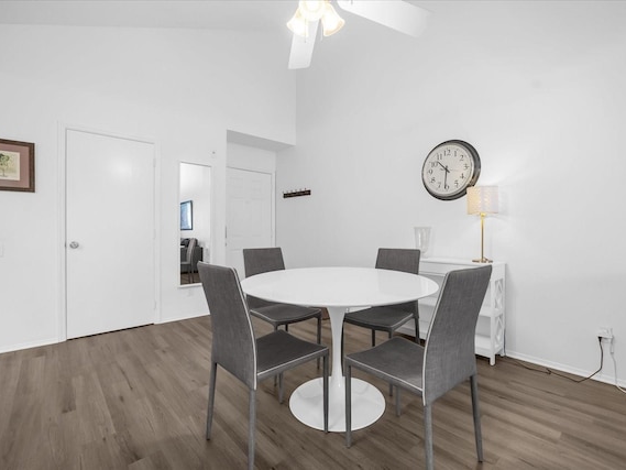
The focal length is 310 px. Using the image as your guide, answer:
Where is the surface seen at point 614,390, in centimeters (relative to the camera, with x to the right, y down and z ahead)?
(199, 102, 195)

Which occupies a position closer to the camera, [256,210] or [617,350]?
[617,350]

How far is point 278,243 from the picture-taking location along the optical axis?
194 inches

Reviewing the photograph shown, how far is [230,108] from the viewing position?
3962mm

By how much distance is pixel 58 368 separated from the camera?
2.39 meters

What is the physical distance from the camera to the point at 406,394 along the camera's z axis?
6.32 feet

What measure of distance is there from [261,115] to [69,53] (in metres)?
2.04

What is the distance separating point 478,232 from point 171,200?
3223 millimetres

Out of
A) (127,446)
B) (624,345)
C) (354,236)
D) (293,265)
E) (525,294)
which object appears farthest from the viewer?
(293,265)

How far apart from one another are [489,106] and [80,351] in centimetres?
411

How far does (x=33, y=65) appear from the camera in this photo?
9.20 ft

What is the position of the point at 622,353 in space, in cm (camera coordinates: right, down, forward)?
(210, 80, 200)

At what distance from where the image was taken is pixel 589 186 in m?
2.12

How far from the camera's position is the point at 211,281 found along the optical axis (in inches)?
54.0

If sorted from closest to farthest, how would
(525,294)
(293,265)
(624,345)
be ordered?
1. (624,345)
2. (525,294)
3. (293,265)

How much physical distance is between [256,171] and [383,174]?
218cm

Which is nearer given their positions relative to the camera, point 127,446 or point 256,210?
point 127,446

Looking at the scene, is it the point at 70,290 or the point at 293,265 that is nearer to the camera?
the point at 70,290

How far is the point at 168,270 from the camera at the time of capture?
3.55 m

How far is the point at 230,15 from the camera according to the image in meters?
3.42

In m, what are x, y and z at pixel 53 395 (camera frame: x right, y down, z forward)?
(-1.64, 1.02, 1.99)

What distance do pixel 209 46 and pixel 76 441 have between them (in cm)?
399

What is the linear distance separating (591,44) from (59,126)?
173 inches
